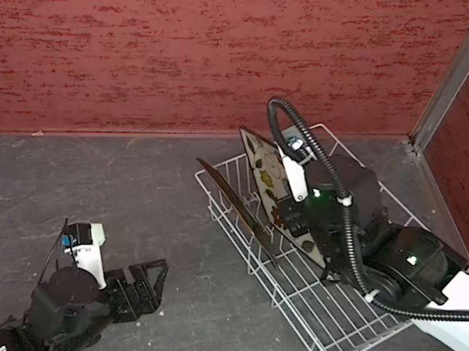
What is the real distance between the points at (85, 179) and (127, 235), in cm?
19.2
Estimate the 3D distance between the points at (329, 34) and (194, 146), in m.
0.401
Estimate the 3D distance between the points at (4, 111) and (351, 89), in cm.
84.3
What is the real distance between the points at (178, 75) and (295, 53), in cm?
26.5
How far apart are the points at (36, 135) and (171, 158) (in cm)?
35.5
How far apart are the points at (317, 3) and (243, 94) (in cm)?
26.7
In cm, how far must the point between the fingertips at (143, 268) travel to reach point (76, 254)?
12.6
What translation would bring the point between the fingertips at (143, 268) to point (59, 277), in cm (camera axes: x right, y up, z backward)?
-8.9, 2.2, 18.9
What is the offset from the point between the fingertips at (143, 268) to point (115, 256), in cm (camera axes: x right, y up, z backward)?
-6.9, -2.1, -27.1
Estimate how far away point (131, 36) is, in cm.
105.2
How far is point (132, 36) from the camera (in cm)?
105.3
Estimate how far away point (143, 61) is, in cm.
110.4
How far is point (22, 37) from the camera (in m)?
1.061
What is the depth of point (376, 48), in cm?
108.4
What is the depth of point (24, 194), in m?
1.133
